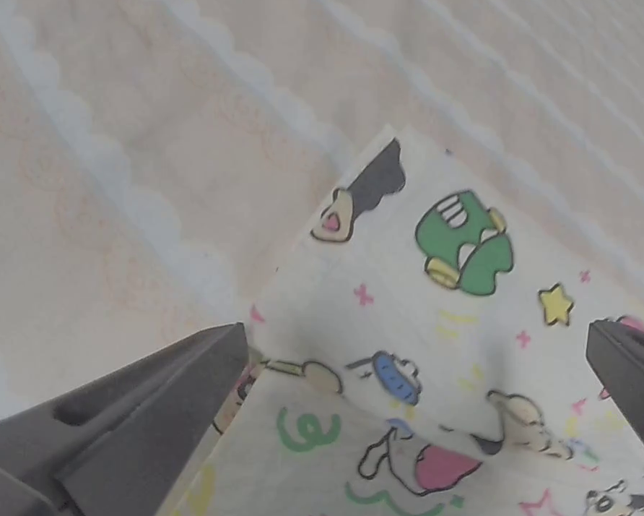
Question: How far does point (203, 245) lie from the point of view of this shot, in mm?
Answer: 140 mm

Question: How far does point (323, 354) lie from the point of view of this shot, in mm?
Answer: 131 mm

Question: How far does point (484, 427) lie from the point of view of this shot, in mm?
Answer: 134 mm

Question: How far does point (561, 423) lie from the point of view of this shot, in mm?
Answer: 143 mm

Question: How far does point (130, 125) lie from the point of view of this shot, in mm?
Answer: 144 mm

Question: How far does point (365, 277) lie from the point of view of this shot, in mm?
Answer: 143 mm

